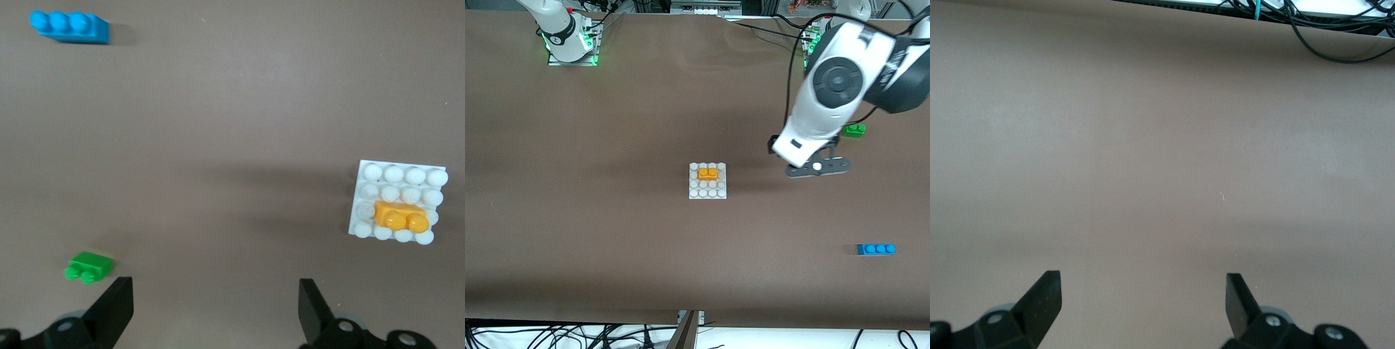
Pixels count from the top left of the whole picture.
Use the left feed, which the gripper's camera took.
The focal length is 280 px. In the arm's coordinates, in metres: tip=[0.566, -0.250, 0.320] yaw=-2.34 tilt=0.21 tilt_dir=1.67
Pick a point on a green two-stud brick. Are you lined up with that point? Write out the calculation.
Green two-stud brick: pixel (88, 267)
Going straight down, the gripper lands at: (254, 168)
Error right in the image ~ -0.300 m
Error up in the image ~ -0.180 m
Image right, in the arm's axes = (cos(yaw), sin(yaw)) = (cos(-2.34), sin(-2.34)) = (-0.696, -0.718)
Image up, in the arm's axes = (-sin(yaw), cos(yaw)) = (0.718, -0.696)
Move = error right * image right + error up * image up = -0.300 * (-0.696, -0.718) + (-0.180) * (0.718, -0.696) = (0.080, 0.341) m
New position = tip + move = (0.566, -0.250) + (0.080, 0.341) = (0.646, 0.091) m
Distance to move = sqrt(0.080**2 + 0.341**2) = 0.350 m
Lined up (within 0.02 m)? 0.350 >= 0.02, so no
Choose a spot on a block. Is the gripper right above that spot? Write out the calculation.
Block: pixel (399, 218)
Going straight down, the gripper lands at: (254, 168)
Error right in the image ~ 0.215 m
Error up in the image ~ -0.060 m
Image right, in the arm's axes = (cos(yaw), sin(yaw)) = (cos(-2.34), sin(-2.34)) = (-0.696, -0.718)
Image up, in the arm's axes = (-sin(yaw), cos(yaw)) = (0.718, -0.696)
Move = error right * image right + error up * image up = 0.215 * (-0.696, -0.718) + (-0.060) * (0.718, -0.696) = (-0.193, -0.113) m
New position = tip + move = (0.566, -0.250) + (-0.193, -0.113) = (0.373, -0.363) m
Distance to move = sqrt((-0.193)**2 + (-0.113)**2) = 0.224 m
Lined up (within 0.02 m)? 0.224 >= 0.02, so no
